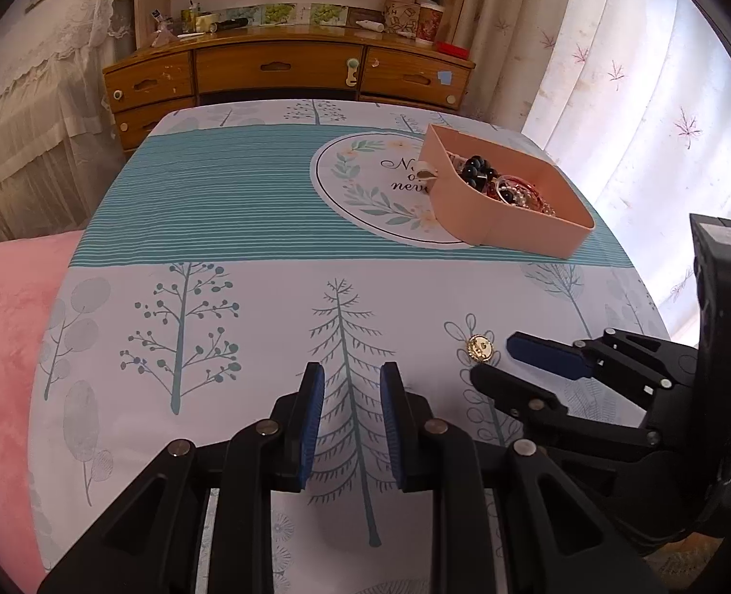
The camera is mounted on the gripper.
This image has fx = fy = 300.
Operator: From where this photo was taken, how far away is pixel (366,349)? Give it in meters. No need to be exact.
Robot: 0.17 meters.
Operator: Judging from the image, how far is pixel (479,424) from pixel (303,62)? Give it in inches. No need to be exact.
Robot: 35 inches.
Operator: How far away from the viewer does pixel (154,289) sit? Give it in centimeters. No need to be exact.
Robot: 17 centimeters.
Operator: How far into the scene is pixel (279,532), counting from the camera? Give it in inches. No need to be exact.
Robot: 4 inches.
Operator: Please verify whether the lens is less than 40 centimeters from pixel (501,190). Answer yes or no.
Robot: Yes.
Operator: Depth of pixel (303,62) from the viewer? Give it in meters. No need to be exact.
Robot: 0.62 meters.
